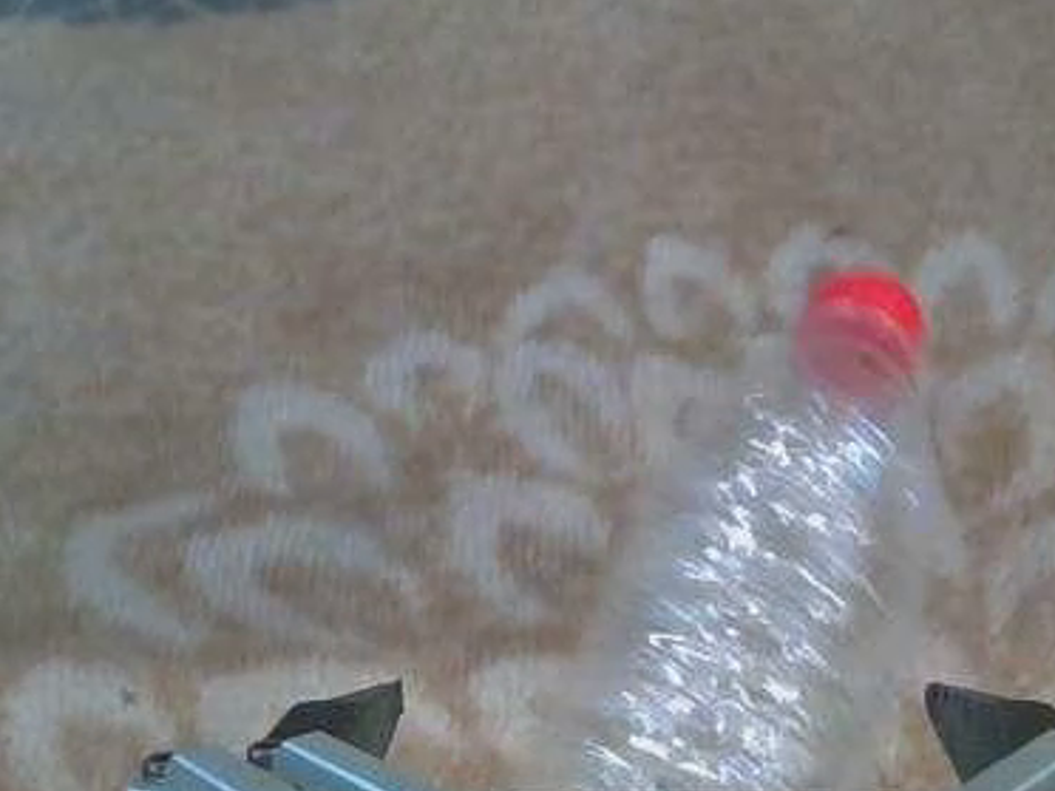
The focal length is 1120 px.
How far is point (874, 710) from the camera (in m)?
0.247
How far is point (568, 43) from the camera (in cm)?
46.5
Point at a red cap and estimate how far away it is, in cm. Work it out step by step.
Position in the image: (863, 330)
Edge pixels: (798, 334), (925, 334)
Apparent size = 925 − 798 = 127 px
True size ≈ 3.5 cm
Distance = focal length × true size / apparent size = 1120 × 3.5 / 127 = 30.9 cm
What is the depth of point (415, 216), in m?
0.385
